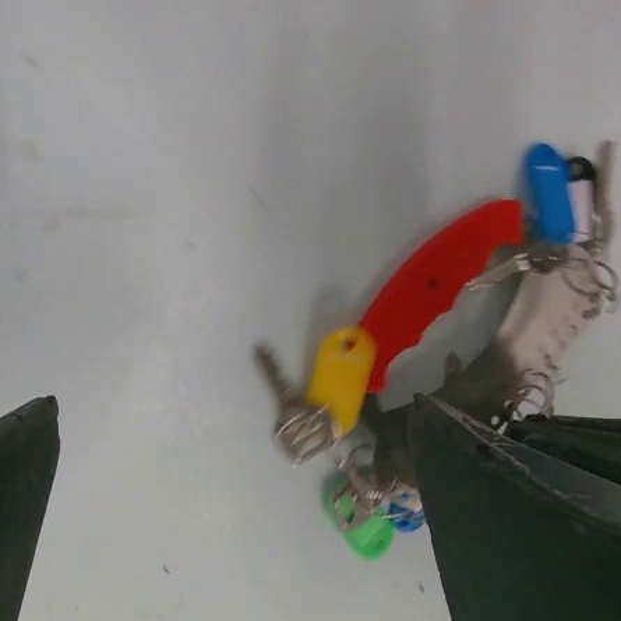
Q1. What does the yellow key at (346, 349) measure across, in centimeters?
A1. 2.2cm

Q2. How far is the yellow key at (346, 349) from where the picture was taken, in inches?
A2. 9.5in

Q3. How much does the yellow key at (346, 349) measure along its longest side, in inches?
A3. 1.4in

